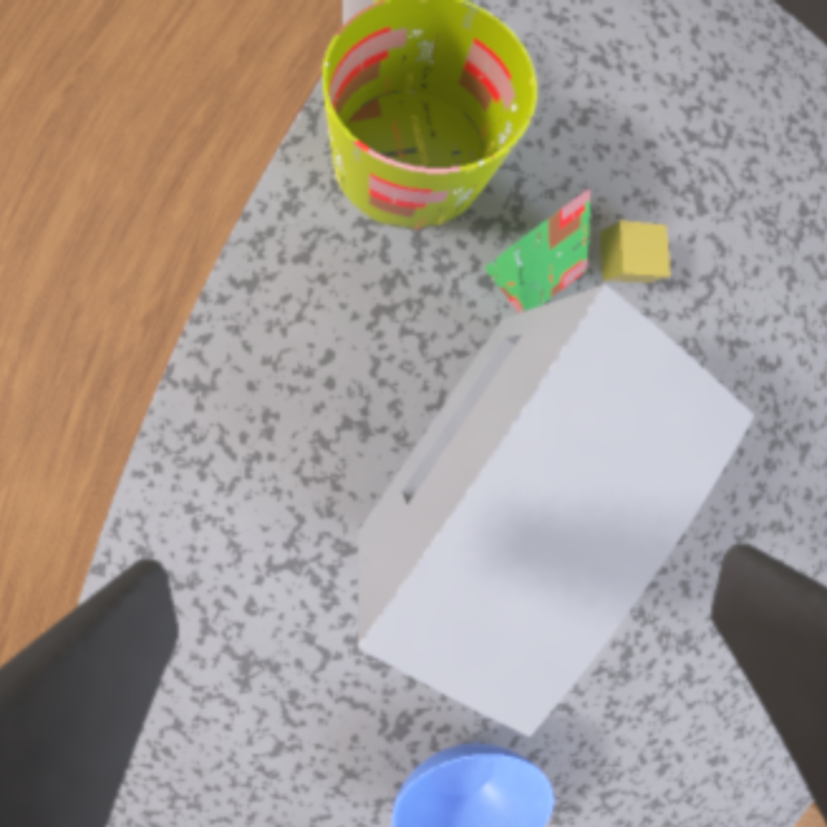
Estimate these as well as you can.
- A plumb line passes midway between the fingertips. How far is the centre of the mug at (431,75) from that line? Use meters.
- About 0.152 m
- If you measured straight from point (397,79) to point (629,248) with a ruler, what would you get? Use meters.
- About 0.143 m
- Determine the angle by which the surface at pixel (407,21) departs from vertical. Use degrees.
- About 0°
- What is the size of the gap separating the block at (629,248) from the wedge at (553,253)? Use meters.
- About 0.009 m
